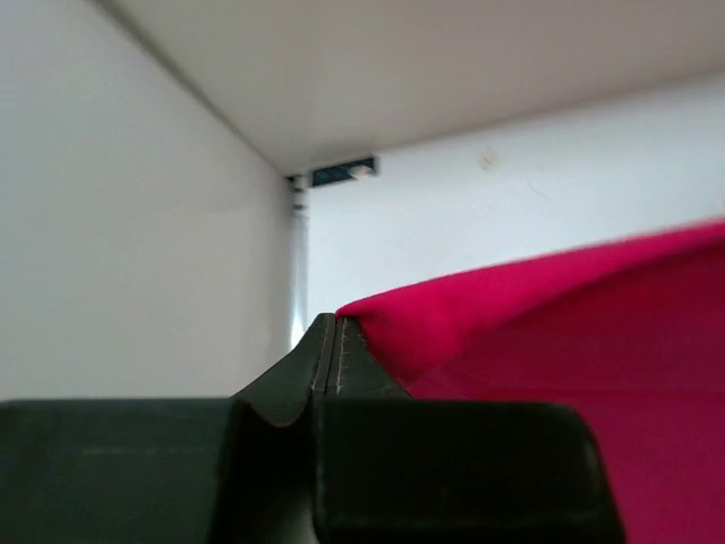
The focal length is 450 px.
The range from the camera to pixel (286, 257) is 683 millimetres.
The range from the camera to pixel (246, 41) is 464 millimetres.
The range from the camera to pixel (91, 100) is 400 millimetres.
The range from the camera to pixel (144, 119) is 458 millimetres.
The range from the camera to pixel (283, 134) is 611 millimetres.
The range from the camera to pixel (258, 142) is 628 millimetres.
